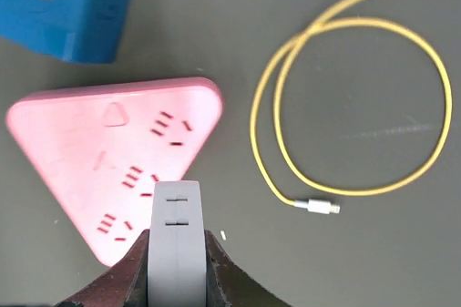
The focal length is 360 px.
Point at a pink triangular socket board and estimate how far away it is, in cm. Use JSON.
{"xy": [100, 144], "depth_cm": 22.9}
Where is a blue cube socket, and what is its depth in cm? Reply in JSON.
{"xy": [64, 12], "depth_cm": 18.7}
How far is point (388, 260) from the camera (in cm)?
25.7
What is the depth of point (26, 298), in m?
0.341
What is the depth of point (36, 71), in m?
0.263
